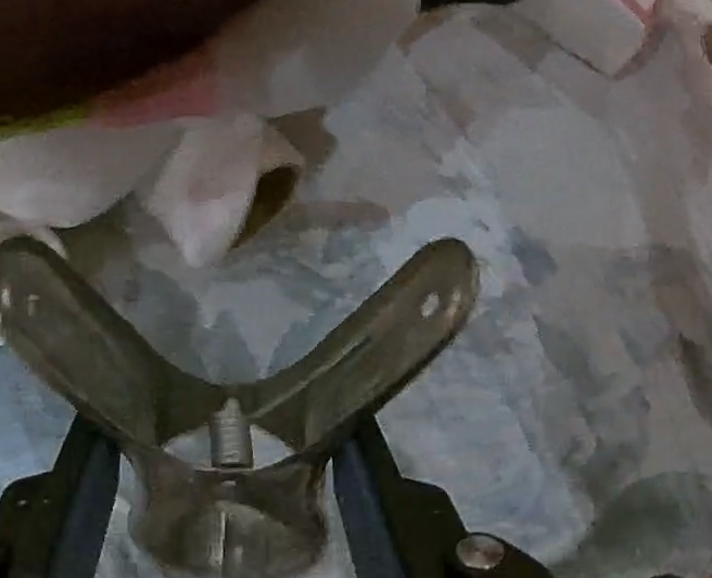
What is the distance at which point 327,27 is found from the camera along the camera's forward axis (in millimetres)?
172

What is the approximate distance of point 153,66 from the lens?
123 mm

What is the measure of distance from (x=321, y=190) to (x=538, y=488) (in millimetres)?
134

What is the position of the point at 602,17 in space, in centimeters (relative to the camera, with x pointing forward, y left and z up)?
(27.9, -12.0, 12.2)

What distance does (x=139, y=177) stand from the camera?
0.690ft

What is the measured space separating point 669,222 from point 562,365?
98 millimetres

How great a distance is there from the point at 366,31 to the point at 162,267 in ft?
0.339

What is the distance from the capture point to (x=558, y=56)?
30.8 centimetres

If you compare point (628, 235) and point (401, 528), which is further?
point (628, 235)

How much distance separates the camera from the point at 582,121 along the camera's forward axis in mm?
294

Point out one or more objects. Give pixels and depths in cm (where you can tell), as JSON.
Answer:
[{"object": "metal spring clip", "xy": [226, 380]}, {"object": "marble tabletop", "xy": [602, 389], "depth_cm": 24.5}]

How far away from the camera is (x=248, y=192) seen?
0.225 metres

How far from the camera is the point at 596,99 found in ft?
0.995

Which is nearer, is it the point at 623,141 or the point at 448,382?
the point at 448,382

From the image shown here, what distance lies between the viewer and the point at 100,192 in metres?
0.194

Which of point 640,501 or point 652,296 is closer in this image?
point 640,501

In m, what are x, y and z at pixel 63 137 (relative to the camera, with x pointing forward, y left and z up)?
(0.172, 0.082, 0.043)

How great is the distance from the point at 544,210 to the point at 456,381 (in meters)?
0.085
